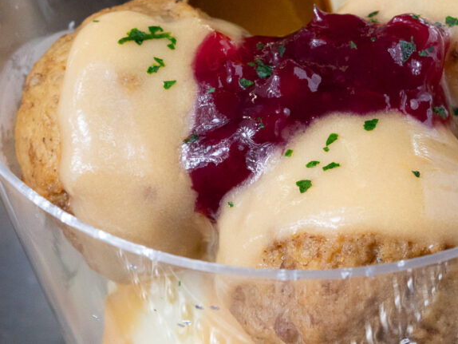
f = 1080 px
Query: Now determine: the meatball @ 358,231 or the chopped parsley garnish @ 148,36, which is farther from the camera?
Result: The chopped parsley garnish.
